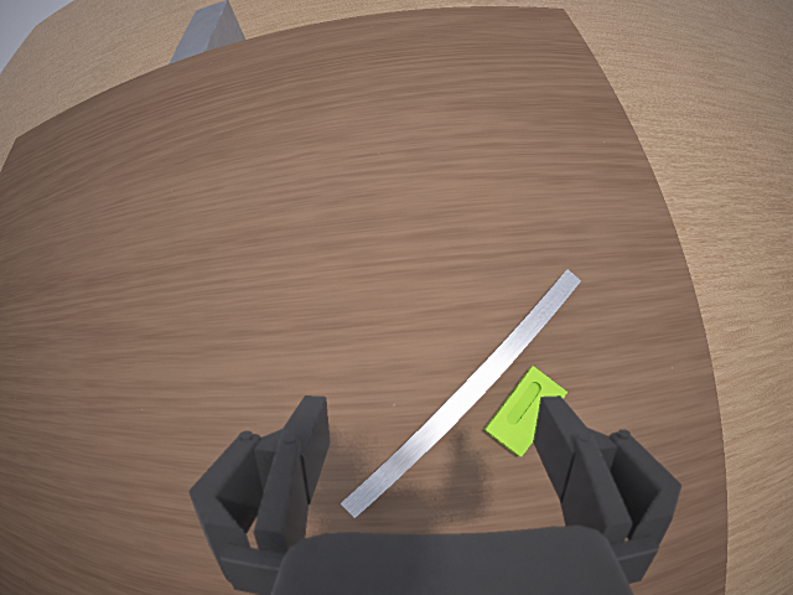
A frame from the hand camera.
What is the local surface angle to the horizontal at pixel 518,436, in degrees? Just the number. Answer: 0
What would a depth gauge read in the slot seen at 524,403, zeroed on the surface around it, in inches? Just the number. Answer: 0.2
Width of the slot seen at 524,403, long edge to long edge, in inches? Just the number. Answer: 0.4
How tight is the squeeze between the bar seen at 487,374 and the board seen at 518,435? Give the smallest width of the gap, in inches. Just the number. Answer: 0.6
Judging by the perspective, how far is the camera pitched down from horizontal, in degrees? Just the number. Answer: 70
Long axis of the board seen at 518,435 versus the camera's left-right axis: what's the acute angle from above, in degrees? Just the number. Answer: 50
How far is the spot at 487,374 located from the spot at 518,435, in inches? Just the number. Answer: 2.2
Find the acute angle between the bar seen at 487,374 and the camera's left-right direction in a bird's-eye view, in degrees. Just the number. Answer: 44
